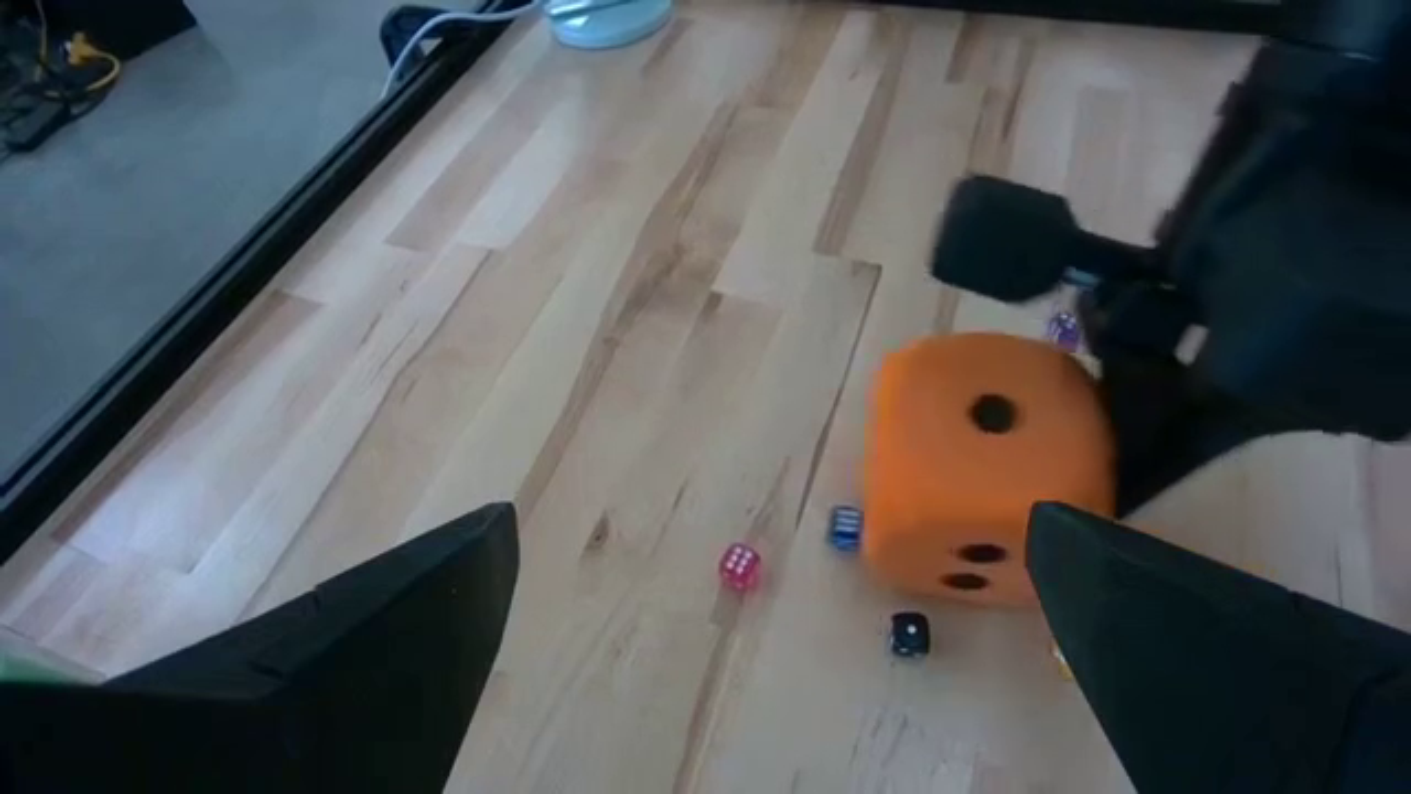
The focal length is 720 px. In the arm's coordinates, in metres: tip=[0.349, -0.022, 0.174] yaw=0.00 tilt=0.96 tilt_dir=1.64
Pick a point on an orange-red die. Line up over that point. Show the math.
Orange-red die: at (984, 477)
Where the gripper would land: (788, 744)
Gap right in the picture ≈ 0.067 m
Gap up in the picture ≈ 0.064 m
Picture right, in the arm's axes = (cos(yaw), sin(yaw)) = (cos(0.00), sin(0.00)) = (1.000, 0.000)
Picture up, in the arm's axes = (-sin(yaw), cos(yaw)) = (0.000, 1.000)
Move = gap right × picture right + gap up × picture up = 0.067 × (1.000, 0.000) + 0.064 × (0.000, 1.000) = (0.067, 0.064) m
Target = tip + move = (0.349, -0.022) + (0.067, 0.064) = (0.416, 0.042) m
Distance to move = √(0.067² + 0.064²) = 0.093 m
Already lined up (within 0.02 m)? 0.093 ≥ 0.02, so no
